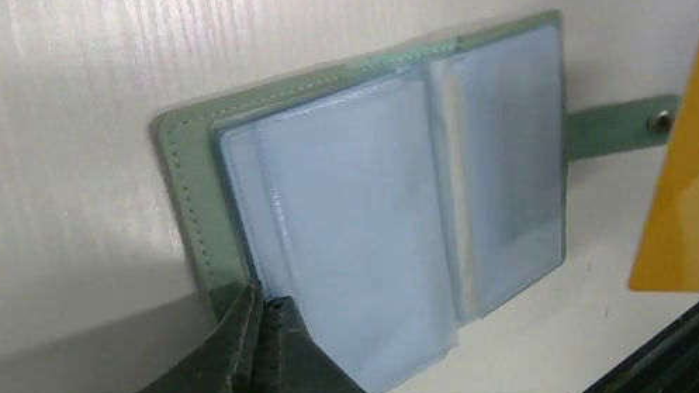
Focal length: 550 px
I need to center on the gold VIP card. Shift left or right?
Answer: right
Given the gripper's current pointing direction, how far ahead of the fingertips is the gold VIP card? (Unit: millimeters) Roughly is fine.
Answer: about 27 mm
